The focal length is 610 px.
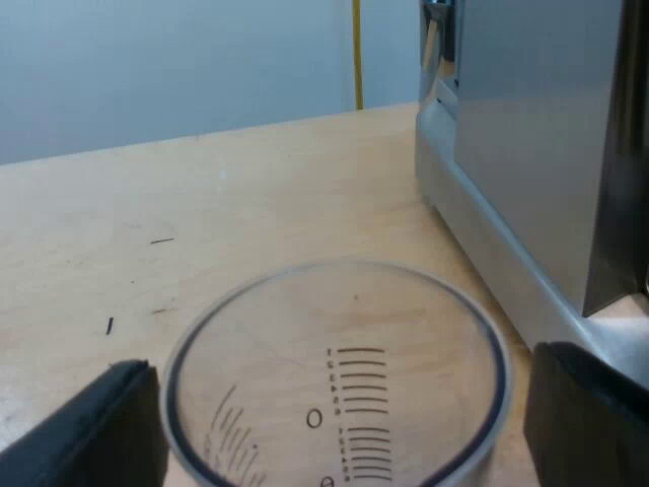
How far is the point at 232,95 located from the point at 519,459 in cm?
82.0

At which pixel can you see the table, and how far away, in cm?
(153, 203), 37.5 cm

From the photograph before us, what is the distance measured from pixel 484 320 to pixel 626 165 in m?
0.091

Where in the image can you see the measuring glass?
(304, 325)

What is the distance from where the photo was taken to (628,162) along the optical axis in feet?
0.535

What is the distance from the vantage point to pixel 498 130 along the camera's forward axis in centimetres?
22.7

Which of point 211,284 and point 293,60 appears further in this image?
point 293,60

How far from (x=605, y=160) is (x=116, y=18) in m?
0.841

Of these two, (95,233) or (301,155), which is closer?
(95,233)

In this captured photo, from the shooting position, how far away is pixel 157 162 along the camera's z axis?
0.424 meters

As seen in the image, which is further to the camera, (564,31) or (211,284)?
(211,284)

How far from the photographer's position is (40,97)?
89.6 cm

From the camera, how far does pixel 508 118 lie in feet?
0.712

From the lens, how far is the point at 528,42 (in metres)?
0.195

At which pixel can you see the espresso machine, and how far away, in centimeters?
(527, 152), 20.6 centimeters

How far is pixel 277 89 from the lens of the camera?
3.081 feet

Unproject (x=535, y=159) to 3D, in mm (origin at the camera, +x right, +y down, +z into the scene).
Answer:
(66, -32, 201)

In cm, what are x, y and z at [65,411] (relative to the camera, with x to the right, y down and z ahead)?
(-4.0, 2.3, 9.4)

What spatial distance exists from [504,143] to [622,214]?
0.063 m

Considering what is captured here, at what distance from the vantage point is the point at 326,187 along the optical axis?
37.5 centimetres
